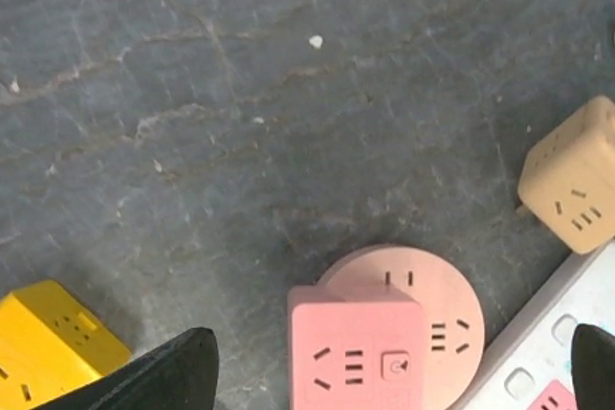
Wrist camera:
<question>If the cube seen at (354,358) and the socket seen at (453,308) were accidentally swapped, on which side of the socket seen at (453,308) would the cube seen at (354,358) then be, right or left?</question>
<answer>right</answer>
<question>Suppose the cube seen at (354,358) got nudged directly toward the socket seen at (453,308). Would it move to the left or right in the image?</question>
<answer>right</answer>
